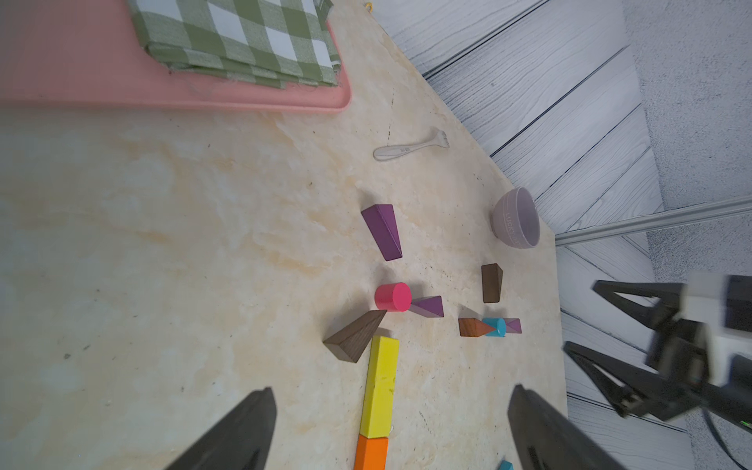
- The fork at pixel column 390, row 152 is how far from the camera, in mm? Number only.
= 355
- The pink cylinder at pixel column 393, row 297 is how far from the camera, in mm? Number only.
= 279
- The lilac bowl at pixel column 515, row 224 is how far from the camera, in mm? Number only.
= 475
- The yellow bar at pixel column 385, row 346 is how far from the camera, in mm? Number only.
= 281
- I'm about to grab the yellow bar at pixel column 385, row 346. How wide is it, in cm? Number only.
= 3
